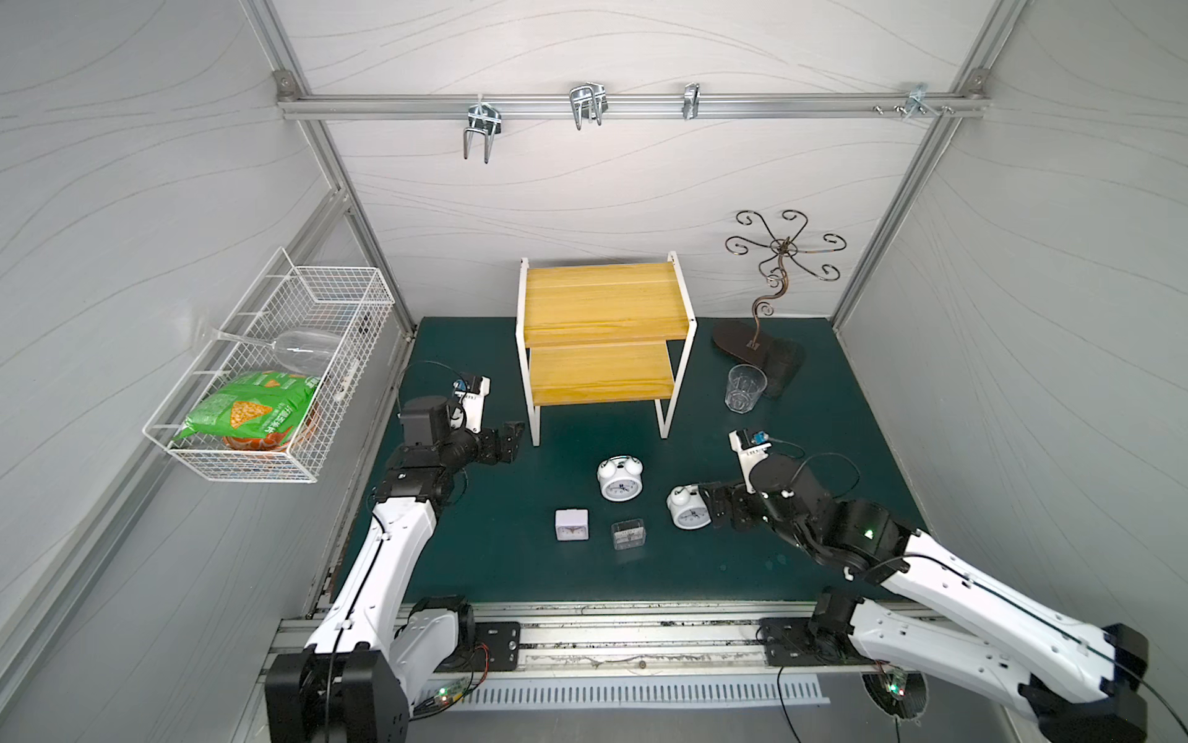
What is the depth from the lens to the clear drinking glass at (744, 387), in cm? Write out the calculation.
Opposite edges: (735, 411), (753, 363)
True size ~ 11.7 cm
Size in the image = sqrt((753 - 735)**2 + (411 - 363)**2) = 51 px
Focal length ~ 450 px
Depth = focal length * true size / size in the image = 450 * 11.7 / 51 = 103.2 cm
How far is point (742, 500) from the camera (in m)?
0.648
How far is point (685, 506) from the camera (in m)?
0.821
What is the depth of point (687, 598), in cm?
80.1
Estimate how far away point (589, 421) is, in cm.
103.2
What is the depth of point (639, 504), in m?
0.882
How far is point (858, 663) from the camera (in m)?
0.731
